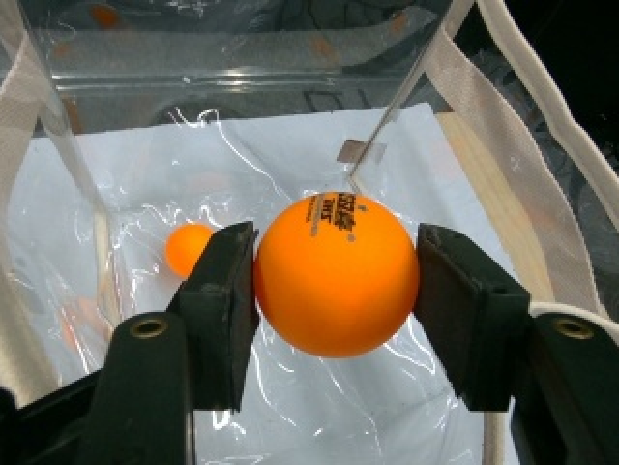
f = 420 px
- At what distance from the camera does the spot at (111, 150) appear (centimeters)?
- 33.8 centimeters
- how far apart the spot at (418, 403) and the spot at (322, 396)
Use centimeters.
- 7.5 centimeters
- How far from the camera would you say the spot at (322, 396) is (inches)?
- 11.8 inches
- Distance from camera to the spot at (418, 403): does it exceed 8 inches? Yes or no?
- Yes
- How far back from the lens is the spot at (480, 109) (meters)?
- 0.228 meters
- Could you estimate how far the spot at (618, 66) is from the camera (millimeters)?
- 1214 millimeters
